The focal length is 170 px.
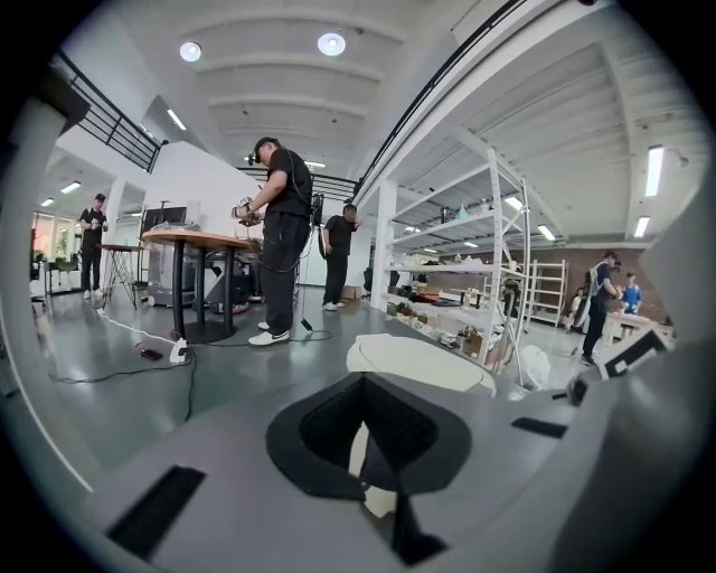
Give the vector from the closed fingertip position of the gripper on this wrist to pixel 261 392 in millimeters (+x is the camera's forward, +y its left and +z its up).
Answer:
(538, 467, -432)

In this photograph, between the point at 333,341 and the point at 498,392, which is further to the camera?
the point at 333,341

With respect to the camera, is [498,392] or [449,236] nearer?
[498,392]

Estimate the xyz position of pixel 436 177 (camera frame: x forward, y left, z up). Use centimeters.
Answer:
(275.1, -148.4, 214.1)

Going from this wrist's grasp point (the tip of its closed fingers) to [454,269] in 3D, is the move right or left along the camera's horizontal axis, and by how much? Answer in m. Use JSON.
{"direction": "right", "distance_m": 0.844}

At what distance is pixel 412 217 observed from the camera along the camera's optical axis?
2455 mm

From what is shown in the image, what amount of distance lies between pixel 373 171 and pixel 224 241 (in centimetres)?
323.7

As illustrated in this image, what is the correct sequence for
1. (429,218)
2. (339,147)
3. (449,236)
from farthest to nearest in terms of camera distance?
(339,147), (429,218), (449,236)

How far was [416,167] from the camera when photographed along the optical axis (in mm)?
2565

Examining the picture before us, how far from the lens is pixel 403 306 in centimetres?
281.2

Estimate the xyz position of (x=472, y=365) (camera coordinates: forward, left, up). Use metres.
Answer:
(0.289, -0.229, -0.157)

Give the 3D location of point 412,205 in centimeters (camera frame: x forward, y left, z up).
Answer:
(207.3, -70.0, 110.9)

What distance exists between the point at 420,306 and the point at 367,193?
3.15 meters

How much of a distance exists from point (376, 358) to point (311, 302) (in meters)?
2.85

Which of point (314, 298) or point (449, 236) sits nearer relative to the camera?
point (449, 236)

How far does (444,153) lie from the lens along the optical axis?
207.4 centimetres

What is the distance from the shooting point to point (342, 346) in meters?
1.32

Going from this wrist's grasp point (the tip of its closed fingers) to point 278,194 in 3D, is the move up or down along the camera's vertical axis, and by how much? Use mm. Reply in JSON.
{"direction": "up", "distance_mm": 697}

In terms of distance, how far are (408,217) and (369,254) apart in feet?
12.23

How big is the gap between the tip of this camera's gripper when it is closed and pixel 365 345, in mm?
270

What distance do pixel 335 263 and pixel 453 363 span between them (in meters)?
2.52

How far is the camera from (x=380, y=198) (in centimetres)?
290.7

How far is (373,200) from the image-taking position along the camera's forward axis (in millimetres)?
3704

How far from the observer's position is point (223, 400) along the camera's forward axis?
52.5cm

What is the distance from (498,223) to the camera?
99.5 centimetres

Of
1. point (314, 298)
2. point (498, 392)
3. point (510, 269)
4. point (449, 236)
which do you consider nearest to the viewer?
point (498, 392)

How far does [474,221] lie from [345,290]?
2.44 meters
